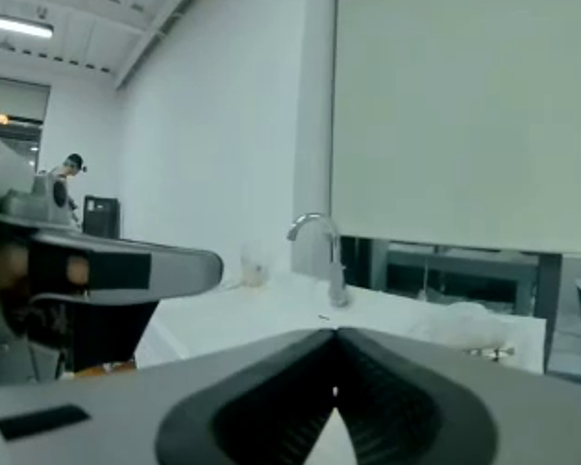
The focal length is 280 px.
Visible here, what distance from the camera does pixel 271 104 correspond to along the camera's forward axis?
1026mm

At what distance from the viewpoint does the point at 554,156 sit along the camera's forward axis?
0.496 metres

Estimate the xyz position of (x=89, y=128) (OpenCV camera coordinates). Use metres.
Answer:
(-2.673, -1.239, 3.203)

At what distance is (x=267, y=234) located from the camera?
41.93 inches

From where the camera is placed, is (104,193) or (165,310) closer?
(165,310)

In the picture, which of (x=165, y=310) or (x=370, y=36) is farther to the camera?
(x=370, y=36)

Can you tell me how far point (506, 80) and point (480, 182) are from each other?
12.00 inches

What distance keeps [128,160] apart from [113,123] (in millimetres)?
1082

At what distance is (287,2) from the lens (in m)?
0.948

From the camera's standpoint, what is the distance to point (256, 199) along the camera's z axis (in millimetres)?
1107

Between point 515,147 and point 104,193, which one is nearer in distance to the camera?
point 515,147

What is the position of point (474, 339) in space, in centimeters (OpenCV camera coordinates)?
(31.4, 20.2, 42.1)

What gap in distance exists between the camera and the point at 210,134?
1401 millimetres

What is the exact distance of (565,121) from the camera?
0.459m

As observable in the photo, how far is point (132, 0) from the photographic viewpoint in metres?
2.001

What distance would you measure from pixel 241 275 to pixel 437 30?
1.060 meters

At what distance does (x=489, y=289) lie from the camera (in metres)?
1.092

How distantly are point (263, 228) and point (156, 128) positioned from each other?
1.635 m

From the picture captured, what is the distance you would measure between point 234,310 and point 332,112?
792 millimetres

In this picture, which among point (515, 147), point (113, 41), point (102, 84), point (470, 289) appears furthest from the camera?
point (102, 84)

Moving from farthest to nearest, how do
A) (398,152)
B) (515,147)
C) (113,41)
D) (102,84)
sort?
(102,84) → (113,41) → (398,152) → (515,147)

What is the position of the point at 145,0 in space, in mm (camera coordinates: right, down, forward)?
(-1470, -2073, 2006)

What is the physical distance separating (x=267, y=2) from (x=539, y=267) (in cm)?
149.9
